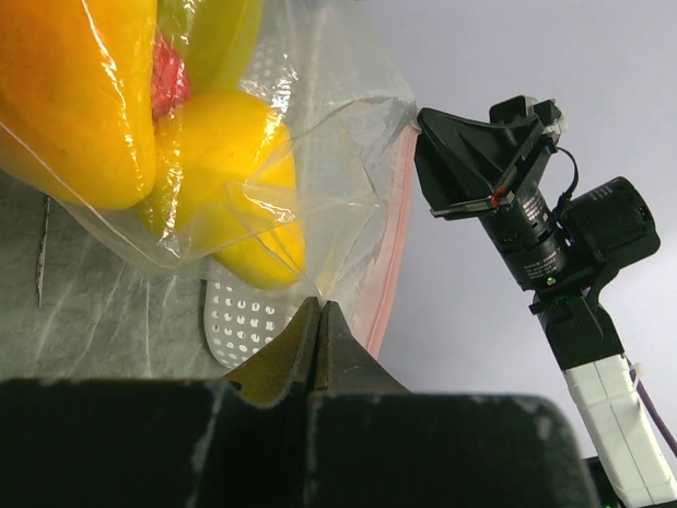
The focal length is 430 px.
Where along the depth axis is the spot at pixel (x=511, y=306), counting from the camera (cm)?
75.9 cm.

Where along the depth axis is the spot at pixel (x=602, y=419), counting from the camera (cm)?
40.5 cm.

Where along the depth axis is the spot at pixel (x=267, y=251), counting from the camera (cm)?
17.8 cm.

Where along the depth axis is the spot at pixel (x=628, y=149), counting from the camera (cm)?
73.0 cm.

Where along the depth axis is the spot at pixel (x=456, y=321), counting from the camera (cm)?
78.2 cm.

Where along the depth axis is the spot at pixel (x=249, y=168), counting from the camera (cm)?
16.2 cm.

